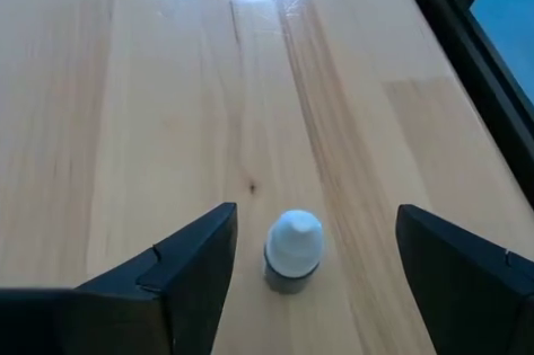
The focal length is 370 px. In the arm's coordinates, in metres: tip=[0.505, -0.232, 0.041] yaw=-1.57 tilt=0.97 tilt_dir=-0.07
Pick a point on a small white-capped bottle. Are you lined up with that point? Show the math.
Small white-capped bottle: pixel (292, 247)
Where the gripper would land, going straight down: (315, 219)
Error right in the image ≈ -0.008 m
Error up in the image ≈ -0.009 m
Image right, in the arm's axes = (cos(yaw), sin(yaw)) = (cos(-1.57), sin(-1.57)) = (0.001, -1.000)
Image up, in the arm's axes = (-sin(yaw), cos(yaw)) = (1.000, 0.001)
Move = error right * image right + error up * image up = -0.008 * (0.001, -1.000) + (-0.009) * (1.000, 0.001) = (-0.009, 0.008) m
Target = tip + move = (0.505, -0.232) + (-0.009, 0.008) = (0.496, -0.224) m
Length of the move = sqrt((-0.009)^2 + 0.008^2) = 0.012 m
Lined up (within 0.02 m)? 0.012 < 0.02, so yes
